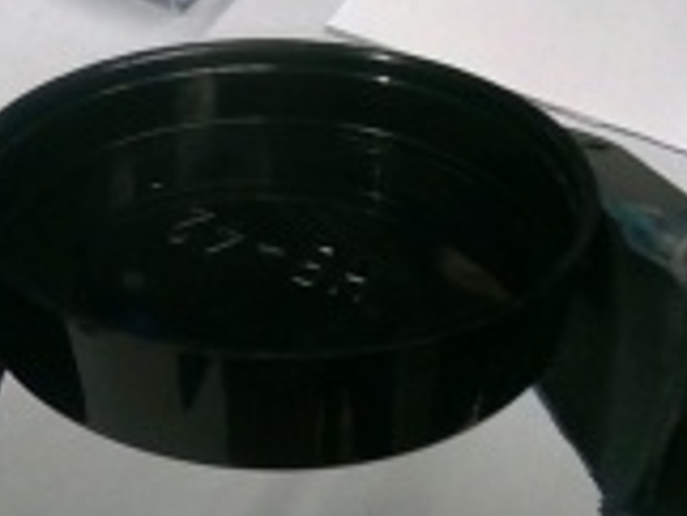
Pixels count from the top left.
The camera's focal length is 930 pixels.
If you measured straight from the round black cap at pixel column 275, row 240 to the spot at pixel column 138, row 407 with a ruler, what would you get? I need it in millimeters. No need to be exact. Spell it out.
Thirty-four millimetres
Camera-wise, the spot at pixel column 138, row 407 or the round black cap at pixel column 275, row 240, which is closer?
The spot at pixel column 138, row 407
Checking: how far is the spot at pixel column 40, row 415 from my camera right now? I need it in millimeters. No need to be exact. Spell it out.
One hundred forty-eight millimetres
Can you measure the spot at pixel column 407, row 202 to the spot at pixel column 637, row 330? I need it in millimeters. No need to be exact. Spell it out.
Thirty-three millimetres
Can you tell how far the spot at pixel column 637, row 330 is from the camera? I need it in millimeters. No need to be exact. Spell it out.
Eighty-eight millimetres
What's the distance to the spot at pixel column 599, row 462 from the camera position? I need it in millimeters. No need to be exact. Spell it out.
Ninety-six millimetres
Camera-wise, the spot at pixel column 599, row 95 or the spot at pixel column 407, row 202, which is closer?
The spot at pixel column 407, row 202
